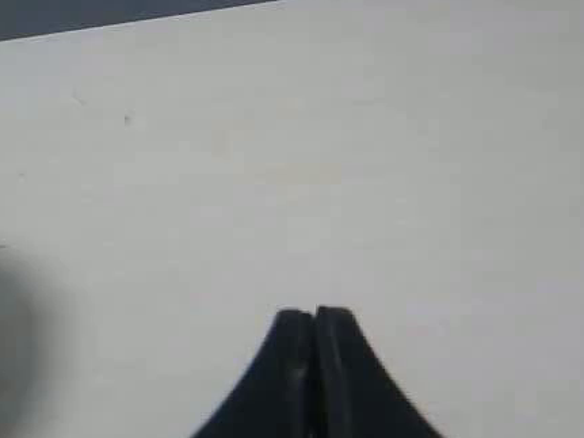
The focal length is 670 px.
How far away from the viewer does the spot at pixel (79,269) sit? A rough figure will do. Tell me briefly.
15 in, roughly.
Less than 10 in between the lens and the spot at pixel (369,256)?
No.
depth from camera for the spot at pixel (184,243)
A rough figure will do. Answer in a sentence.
The spot at pixel (184,243) sits about 15 in away.
